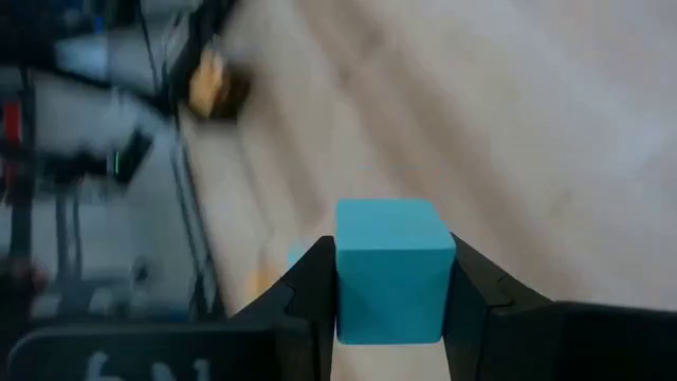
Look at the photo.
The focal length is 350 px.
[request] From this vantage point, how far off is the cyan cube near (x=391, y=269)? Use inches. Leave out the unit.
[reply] 3.2
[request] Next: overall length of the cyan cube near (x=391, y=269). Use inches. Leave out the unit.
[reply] 1.6
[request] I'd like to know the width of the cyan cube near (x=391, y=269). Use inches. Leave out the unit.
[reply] 1.1
